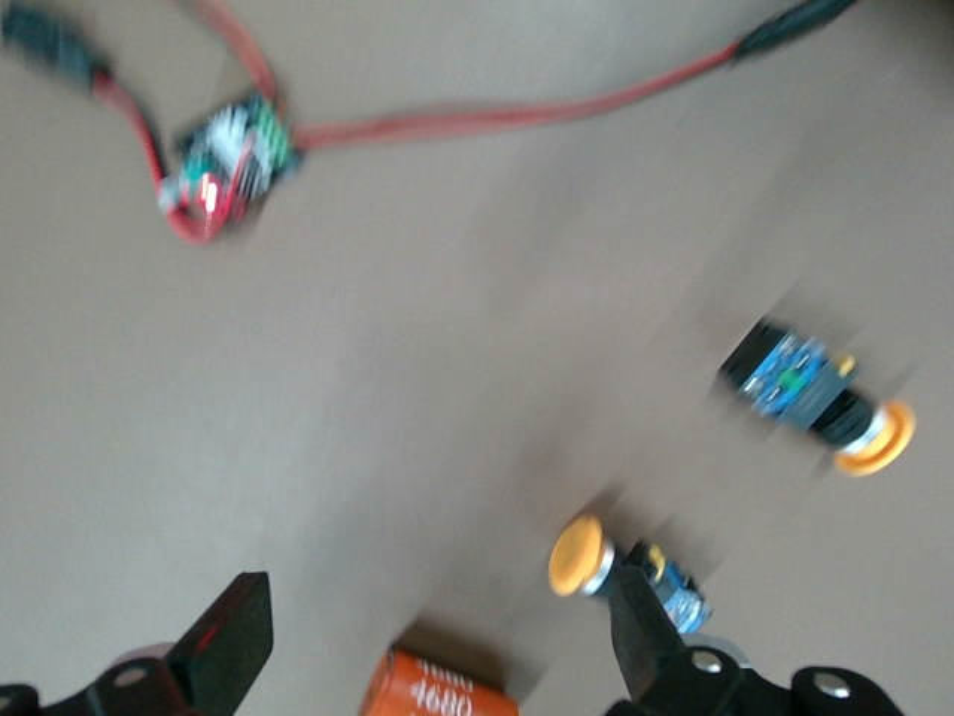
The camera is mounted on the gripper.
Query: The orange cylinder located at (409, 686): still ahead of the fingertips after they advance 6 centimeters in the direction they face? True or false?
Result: True.
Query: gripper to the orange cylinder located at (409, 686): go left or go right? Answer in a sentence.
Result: To center on the orange cylinder located at (409, 686), the arm must translate left.
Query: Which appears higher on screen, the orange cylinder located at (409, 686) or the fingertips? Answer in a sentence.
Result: In the picture, the fingertips appear higher than the orange cylinder located at (409, 686).
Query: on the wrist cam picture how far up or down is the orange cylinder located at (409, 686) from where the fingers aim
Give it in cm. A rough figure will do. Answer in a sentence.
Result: The up/down move of the end effector in its own frame that lines it up with the orange cylinder located at (409, 686) is 12 centimeters down.
